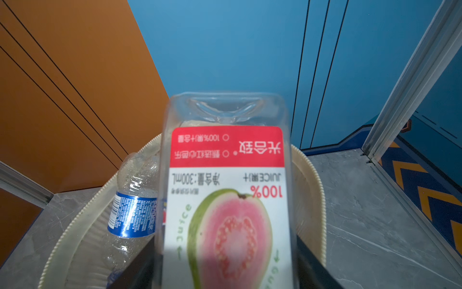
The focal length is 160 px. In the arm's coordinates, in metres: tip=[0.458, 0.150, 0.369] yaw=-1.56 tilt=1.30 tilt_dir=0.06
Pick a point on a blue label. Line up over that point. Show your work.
Blue label: pixel (132, 215)
Where the gripper would land: (223, 232)
Gap right in the picture ~ -0.120 m
Gap up in the picture ~ 0.049 m
Picture right, in the arm's axes = (cos(yaw), sin(yaw)) = (cos(-1.56), sin(-1.56)) = (0.011, -1.000)
Picture up, in the arm's axes = (-sin(yaw), cos(yaw)) = (1.000, 0.011)
Move = gap right * picture right + gap up * picture up = -0.120 * (0.011, -1.000) + 0.049 * (1.000, 0.011) = (0.048, 0.121) m
Goal = tip + move = (0.458, 0.150) + (0.048, 0.121) = (0.506, 0.271) m
Distance to move = sqrt(0.048**2 + 0.121**2) = 0.130 m
Already lined up (within 0.02 m)? 0.130 >= 0.02, so no
